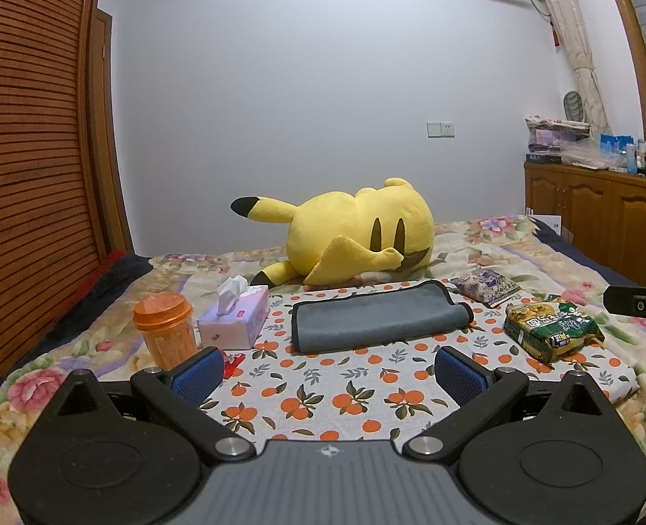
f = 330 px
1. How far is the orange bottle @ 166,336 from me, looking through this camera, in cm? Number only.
35.9
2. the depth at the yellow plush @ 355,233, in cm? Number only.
77.4
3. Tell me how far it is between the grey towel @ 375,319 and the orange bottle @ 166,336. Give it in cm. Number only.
33.0
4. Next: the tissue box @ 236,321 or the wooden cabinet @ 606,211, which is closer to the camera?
tissue box
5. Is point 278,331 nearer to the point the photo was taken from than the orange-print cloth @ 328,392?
no
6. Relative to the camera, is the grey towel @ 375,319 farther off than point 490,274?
no
